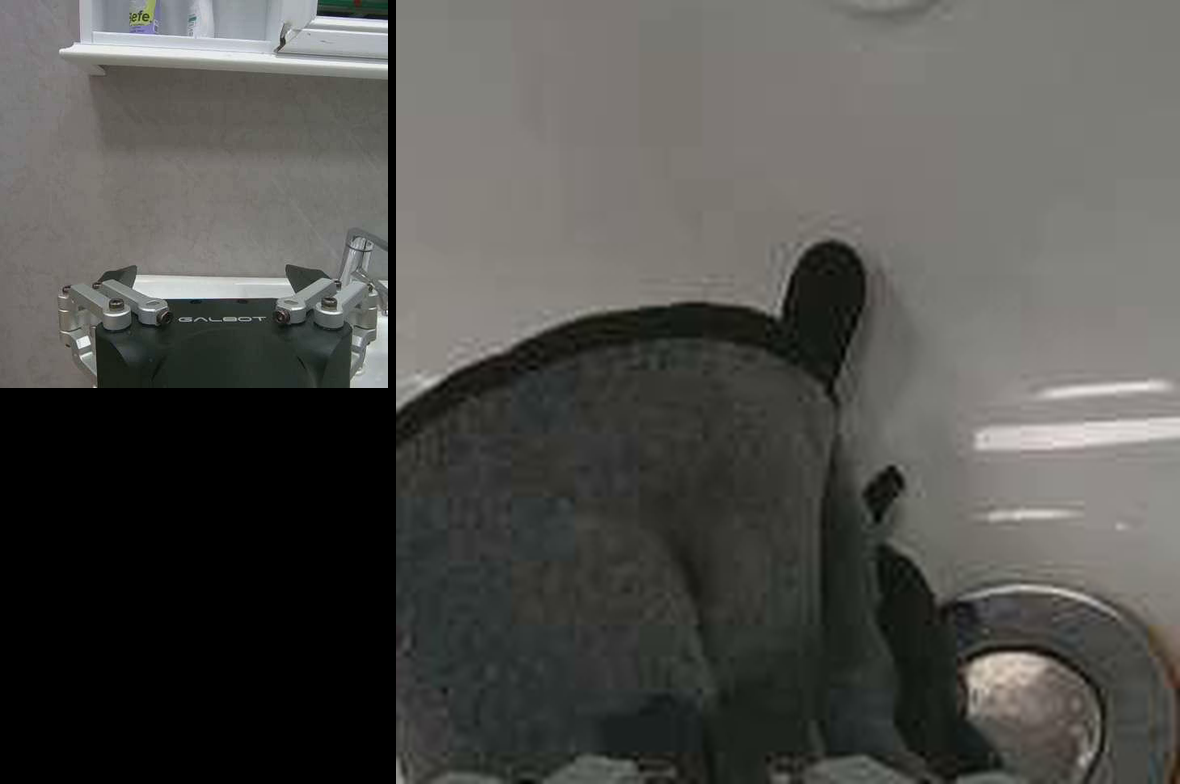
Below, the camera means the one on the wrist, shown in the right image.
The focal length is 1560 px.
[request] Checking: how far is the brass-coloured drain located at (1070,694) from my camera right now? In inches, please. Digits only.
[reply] 10.7
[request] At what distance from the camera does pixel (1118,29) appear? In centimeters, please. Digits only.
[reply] 25.2
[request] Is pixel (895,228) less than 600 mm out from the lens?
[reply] Yes.
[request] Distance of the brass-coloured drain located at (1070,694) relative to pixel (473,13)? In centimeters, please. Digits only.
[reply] 16.4
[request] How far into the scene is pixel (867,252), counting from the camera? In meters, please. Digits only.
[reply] 0.292
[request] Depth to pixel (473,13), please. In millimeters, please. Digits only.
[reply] 289
